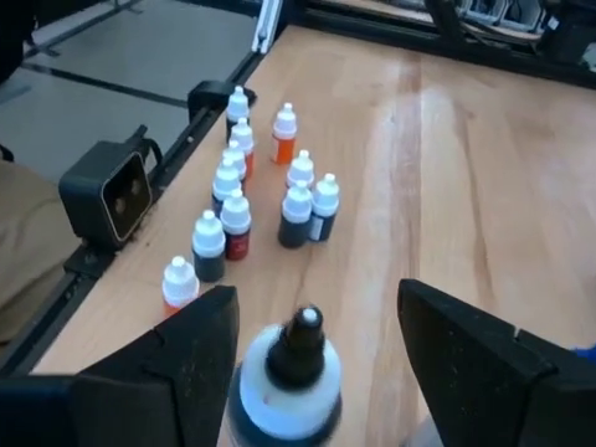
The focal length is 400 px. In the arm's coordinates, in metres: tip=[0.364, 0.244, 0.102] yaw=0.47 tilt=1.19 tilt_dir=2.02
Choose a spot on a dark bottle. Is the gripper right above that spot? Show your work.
Dark bottle: at (286, 374)
Going straight down, the gripper lands at: (289, 439)
Gap right in the picture ≈ -0.008 m
Gap up in the picture ≈ -0.021 m (measured parallel to the ground, though from here the point appears above the landing spot)
Picture right, in the arm's axes = (cos(yaw), sin(yaw)) = (cos(0.47), sin(0.47)) = (0.892, 0.453)
Picture up, in the arm's axes = (-sin(yaw), cos(yaw)) = (-0.453, 0.892)
Move = gap right × picture right + gap up × picture up = -0.008 × (0.892, 0.453) + (-0.021) × (-0.453, 0.892) = (0.002, -0.022) m
Goal = tip + move = (0.364, 0.244) + (0.002, -0.022) = (0.366, 0.222) m
Distance to move = √(0.002² + (-0.022)²) = 0.022 m
Lined up (within 0.02 m)? 0.022 ≥ 0.02, so no
